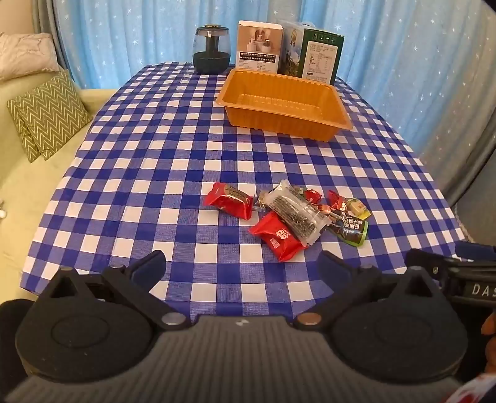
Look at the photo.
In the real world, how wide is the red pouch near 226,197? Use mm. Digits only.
35
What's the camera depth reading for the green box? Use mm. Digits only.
529
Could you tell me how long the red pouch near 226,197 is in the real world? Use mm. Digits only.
61
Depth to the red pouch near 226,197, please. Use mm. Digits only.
302
